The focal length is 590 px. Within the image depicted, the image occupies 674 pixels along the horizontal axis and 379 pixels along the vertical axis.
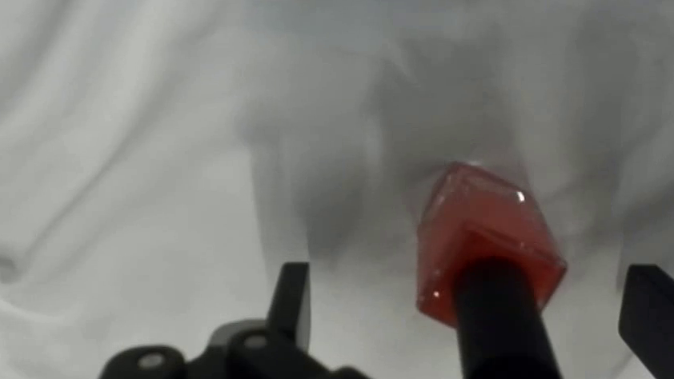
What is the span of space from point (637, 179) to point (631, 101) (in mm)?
23

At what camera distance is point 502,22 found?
0.15 m

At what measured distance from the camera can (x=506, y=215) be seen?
14.2cm

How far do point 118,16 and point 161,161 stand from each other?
0.136ft

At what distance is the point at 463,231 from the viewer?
0.13 m

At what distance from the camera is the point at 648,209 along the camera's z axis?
16.4 cm

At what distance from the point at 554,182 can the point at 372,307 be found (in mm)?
68

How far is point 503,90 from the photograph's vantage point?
0.513ft

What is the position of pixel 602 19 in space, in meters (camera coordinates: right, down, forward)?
(0.067, -0.043, 0.147)

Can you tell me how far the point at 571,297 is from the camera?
0.581 ft

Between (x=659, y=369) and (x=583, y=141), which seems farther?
(x=583, y=141)

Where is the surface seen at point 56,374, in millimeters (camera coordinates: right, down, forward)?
(-101, 67, 213)

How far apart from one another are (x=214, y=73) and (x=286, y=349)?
0.09 metres

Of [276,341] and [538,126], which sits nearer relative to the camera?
[276,341]

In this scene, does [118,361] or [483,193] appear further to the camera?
[483,193]

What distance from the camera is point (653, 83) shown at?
15.1 centimetres

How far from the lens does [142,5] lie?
160 millimetres

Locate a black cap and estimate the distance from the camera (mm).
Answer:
(507,333), 107 mm
